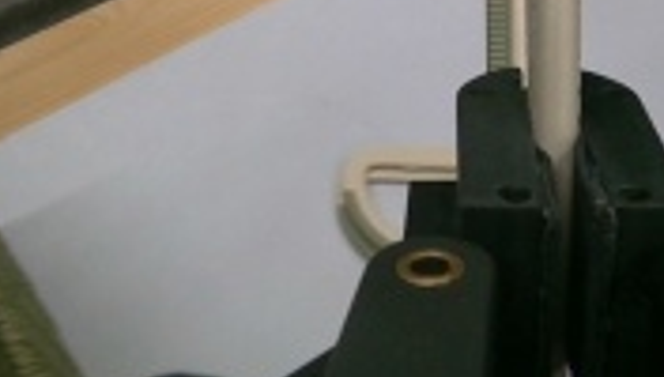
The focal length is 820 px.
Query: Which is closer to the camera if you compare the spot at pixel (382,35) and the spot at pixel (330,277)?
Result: spot at pixel (330,277)
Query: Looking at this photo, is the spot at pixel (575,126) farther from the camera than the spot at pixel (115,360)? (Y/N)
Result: N
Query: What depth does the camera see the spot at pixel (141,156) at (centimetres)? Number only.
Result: 46.5
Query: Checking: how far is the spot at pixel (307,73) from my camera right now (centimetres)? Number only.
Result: 49.2
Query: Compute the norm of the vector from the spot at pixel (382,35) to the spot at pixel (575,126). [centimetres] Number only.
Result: 42.8
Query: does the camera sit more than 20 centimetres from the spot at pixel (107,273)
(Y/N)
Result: Y
